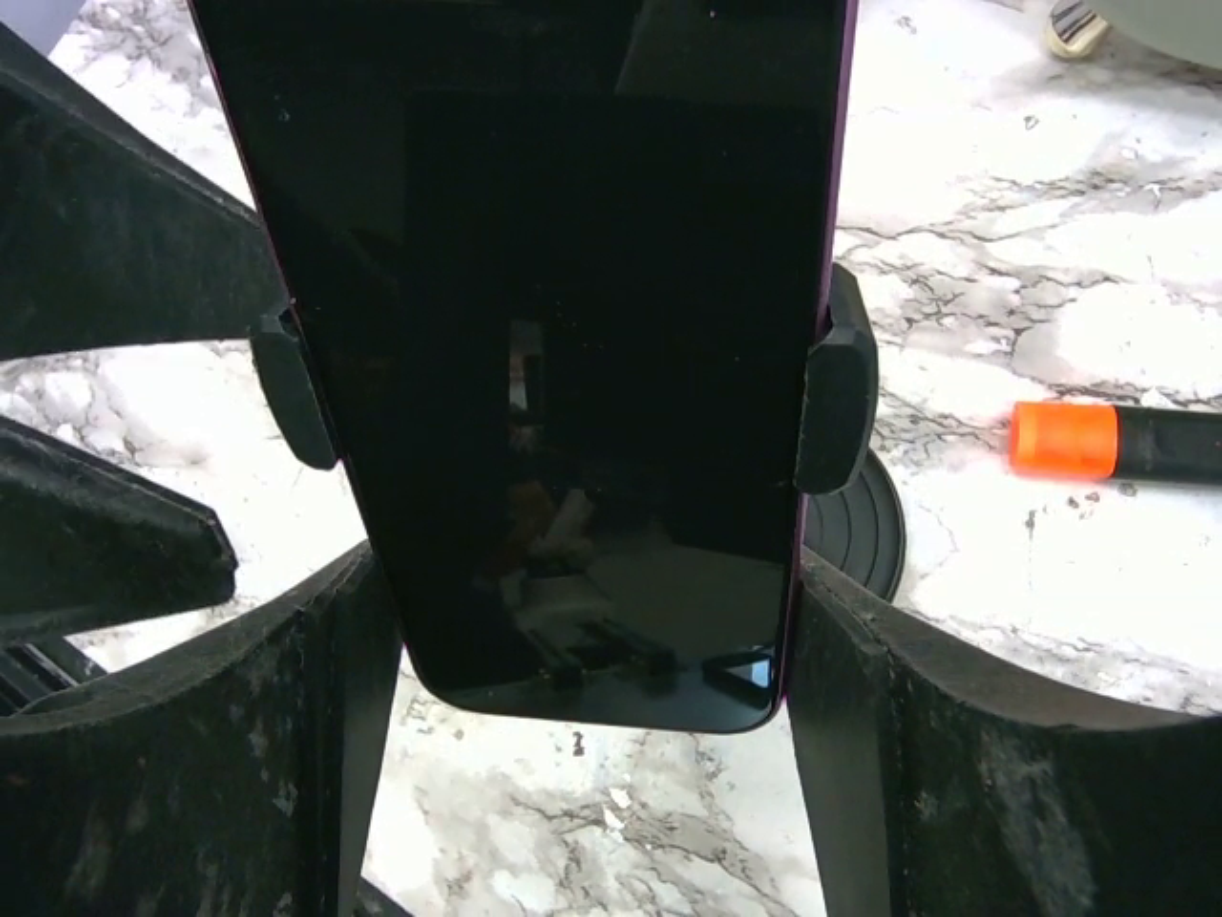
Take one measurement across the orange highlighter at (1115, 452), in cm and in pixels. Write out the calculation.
Physical size ≈ 2.6 cm
Edges: (1114, 478), (1118, 405)
Size in pixels = √((1118 - 1114)² + (478 - 405)²) = 73 px
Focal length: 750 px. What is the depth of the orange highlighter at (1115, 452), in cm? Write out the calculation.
Depth = focal length · physical size / size in pixels = 750 · 2.6 / 73 = 26.7 cm
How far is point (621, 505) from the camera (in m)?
0.11
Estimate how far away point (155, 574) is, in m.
0.08
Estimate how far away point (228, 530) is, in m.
0.38
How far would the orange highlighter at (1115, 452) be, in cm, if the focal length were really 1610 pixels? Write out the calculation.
Depth = focal length · physical size / size in pixels = 1610 · 2.6 / 73 = 57.3 cm
